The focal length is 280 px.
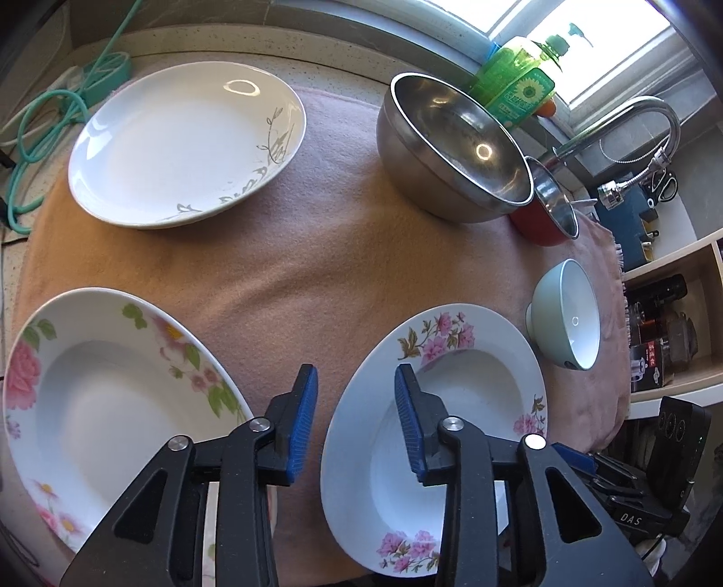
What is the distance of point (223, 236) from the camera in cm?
15.2

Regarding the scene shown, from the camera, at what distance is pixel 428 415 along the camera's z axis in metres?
0.081

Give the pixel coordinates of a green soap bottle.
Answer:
(519, 86)

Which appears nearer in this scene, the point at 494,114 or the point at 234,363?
the point at 234,363

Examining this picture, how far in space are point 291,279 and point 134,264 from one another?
0.334ft

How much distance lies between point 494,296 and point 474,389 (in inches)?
3.50

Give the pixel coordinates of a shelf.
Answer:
(673,325)

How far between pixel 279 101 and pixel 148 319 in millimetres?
185

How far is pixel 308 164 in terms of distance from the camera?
0.190m

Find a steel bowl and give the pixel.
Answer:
(457, 149)

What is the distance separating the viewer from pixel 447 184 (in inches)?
6.17

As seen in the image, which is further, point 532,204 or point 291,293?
point 532,204

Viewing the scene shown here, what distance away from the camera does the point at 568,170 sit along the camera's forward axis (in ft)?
1.538

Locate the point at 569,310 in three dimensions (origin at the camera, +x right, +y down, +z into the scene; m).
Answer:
(0.230, 0.012, 0.236)

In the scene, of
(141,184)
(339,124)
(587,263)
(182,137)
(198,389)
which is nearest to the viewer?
(198,389)

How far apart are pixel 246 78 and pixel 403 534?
359mm

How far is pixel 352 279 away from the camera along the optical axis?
17.9 centimetres

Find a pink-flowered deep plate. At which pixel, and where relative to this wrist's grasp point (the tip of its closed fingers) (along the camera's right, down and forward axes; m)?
(457,406), offset (0.072, 0.041, 0.048)

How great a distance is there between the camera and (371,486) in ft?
0.424

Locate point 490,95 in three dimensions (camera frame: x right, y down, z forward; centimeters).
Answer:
(18.5, -28.1, 27.3)

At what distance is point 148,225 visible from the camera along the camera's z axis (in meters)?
0.108

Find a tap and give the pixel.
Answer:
(607, 123)

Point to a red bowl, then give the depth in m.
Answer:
(547, 211), 0.220 m
